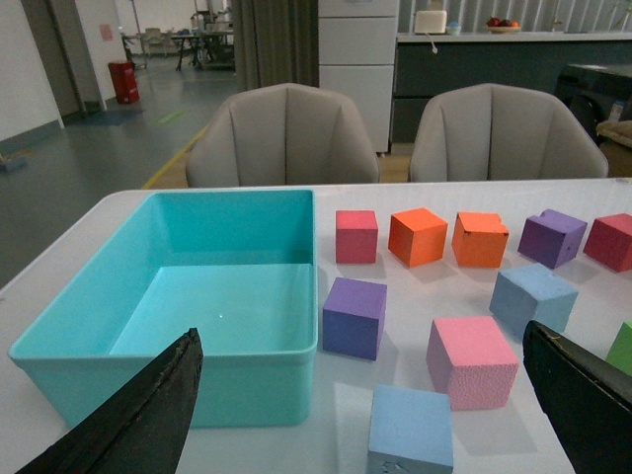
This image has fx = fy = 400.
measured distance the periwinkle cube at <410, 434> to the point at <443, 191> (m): 0.628
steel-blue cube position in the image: <533, 299>
